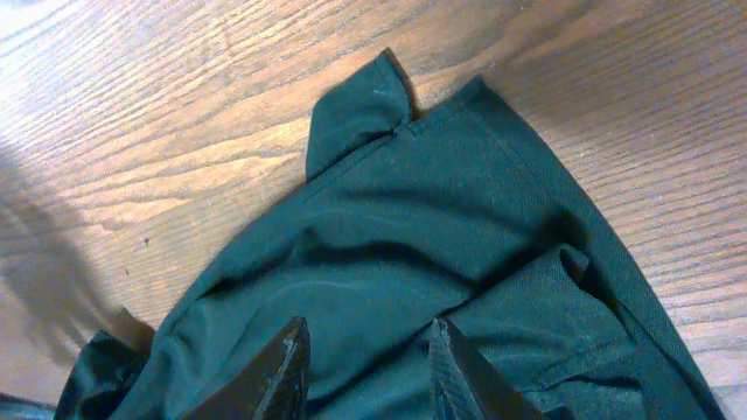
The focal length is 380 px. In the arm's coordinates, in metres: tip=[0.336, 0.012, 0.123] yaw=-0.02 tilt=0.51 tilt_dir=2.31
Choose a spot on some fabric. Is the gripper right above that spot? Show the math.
Fabric: pixel (441, 222)
Spot straight below the gripper: (452, 256)
Error right in the picture ≈ -0.007 m
Error up in the picture ≈ 0.020 m
Picture right, in the arm's axes = (cos(yaw), sin(yaw)) = (cos(-0.02), sin(-0.02)) = (1.000, -0.020)
Picture up, in the arm's axes = (-sin(yaw), cos(yaw)) = (0.020, 1.000)
Move = error right × picture right + error up × picture up = -0.007 × (1.000, -0.020) + 0.020 × (0.020, 1.000) = (-0.007, 0.020) m
Goal = tip + move = (0.336, 0.012) + (-0.007, 0.020) = (0.329, 0.032) m
Distance to move = √((-0.007)² + 0.020²) = 0.021 m
Lined up (within 0.02 m)? 0.021 ≥ 0.02, so no
